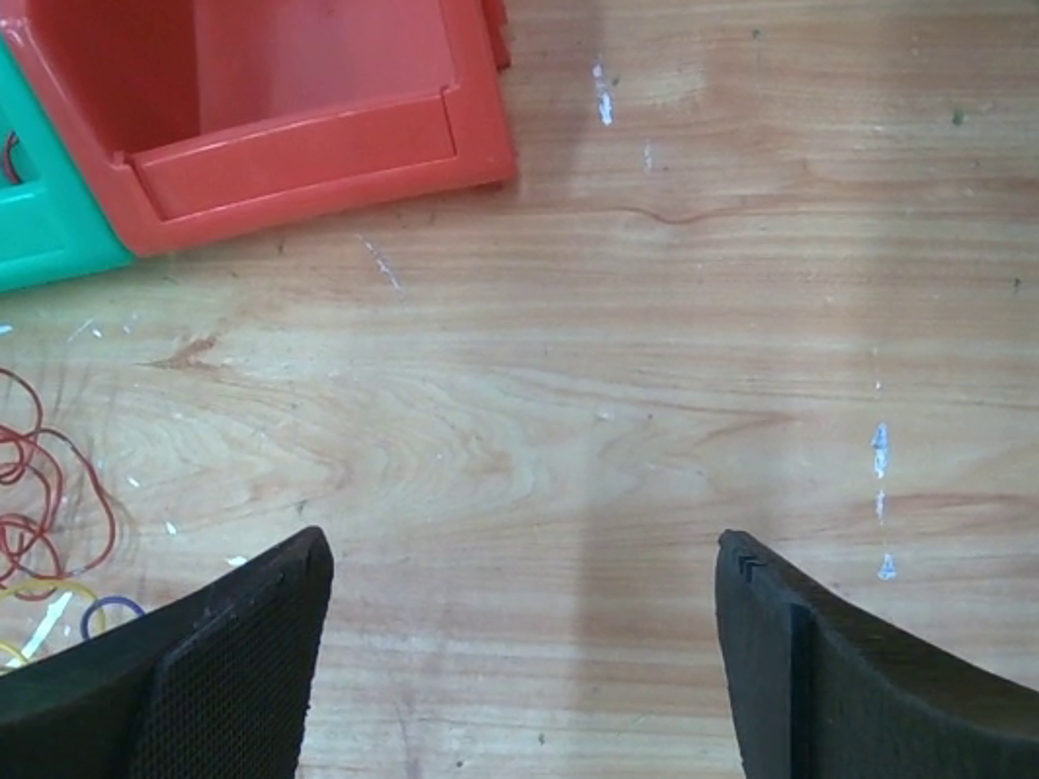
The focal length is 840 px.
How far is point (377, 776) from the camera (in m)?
0.237
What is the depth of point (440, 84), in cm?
22.6
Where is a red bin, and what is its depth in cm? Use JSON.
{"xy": [299, 88], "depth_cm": 28.3}
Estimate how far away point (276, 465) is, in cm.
26.0
